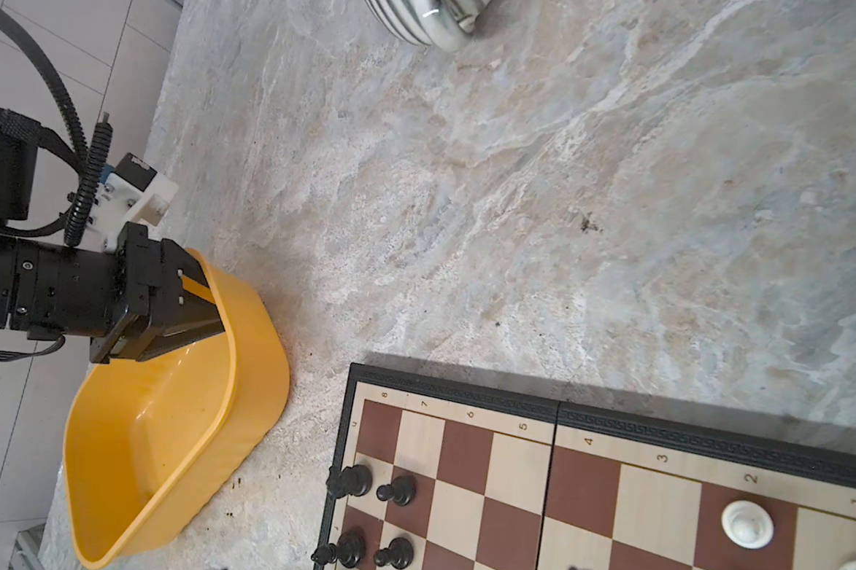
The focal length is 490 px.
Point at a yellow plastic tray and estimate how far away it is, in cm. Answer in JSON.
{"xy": [172, 418], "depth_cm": 48.0}
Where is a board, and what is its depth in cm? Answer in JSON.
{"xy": [552, 484], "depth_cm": 23.6}
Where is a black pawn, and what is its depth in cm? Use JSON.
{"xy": [400, 487], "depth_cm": 28.2}
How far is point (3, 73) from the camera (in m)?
0.581
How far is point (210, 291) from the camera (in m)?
0.379
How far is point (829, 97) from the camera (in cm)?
21.2
